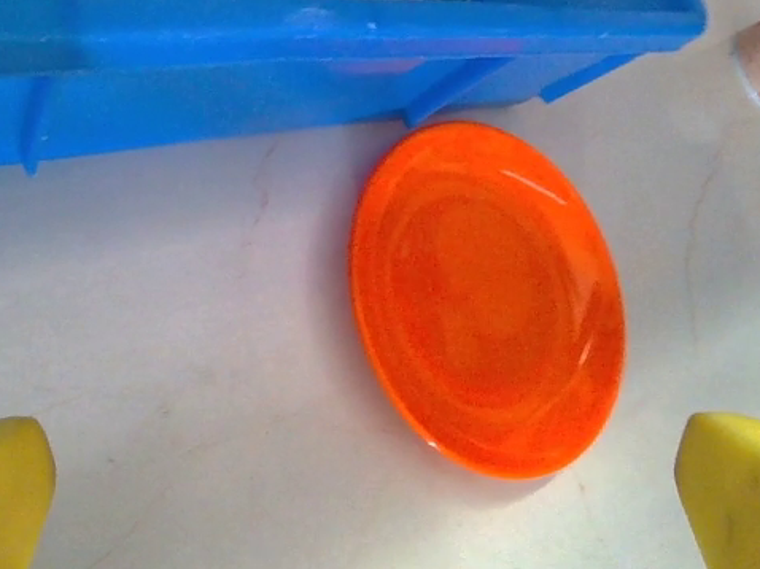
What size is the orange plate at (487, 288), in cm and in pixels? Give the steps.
Actual size ~ 14.7 cm
Edges: (434, 127), (541, 474)
Size in the image = sqrt((541 - 434)**2 + (474 - 127)**2) = 363 px
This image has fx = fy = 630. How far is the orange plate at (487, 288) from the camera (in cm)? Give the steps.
Depth = focal length * actual size / size in the image = 630 * 14.7 / 363 = 25.5 cm
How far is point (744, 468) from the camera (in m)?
0.078
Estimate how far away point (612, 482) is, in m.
0.286
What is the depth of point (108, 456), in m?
0.184
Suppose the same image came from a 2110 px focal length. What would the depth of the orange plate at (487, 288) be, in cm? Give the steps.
Depth = focal length * actual size / size in the image = 2110 * 14.7 / 363 = 85.4 cm
